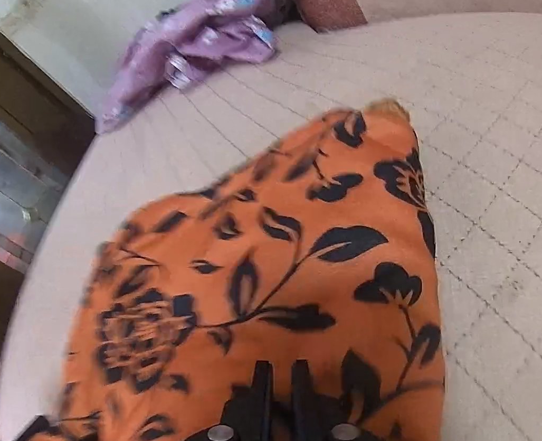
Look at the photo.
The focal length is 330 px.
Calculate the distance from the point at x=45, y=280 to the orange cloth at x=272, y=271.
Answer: 378 mm
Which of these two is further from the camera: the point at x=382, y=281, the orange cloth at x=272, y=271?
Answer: the orange cloth at x=272, y=271
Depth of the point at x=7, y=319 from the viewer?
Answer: 671 mm
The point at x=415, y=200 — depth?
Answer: 153 mm
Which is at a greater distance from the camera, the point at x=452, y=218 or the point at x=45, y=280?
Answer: the point at x=45, y=280
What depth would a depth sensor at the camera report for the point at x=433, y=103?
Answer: 233 mm
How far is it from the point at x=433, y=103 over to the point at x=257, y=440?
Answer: 265 mm
